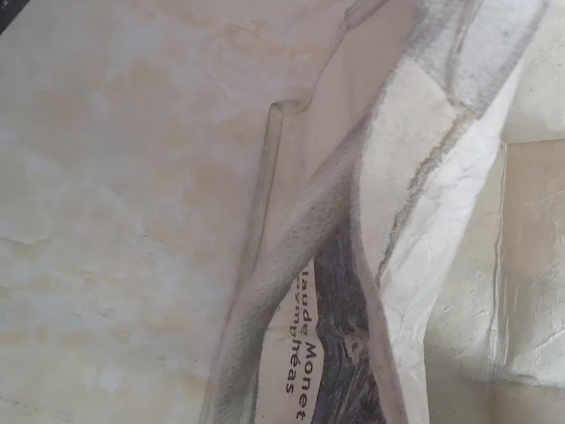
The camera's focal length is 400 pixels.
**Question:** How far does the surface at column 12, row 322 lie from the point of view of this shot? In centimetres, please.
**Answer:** 31.6

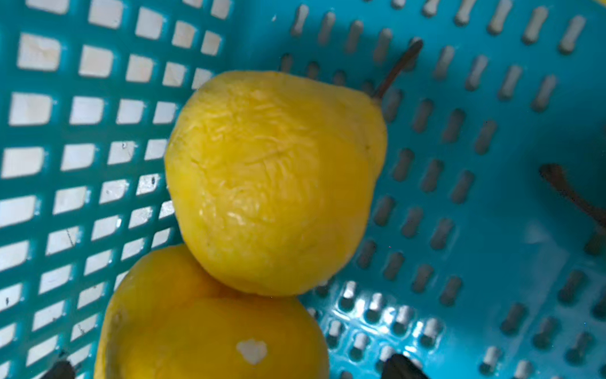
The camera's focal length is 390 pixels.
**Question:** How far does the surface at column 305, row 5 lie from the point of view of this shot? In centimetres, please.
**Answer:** 12.3

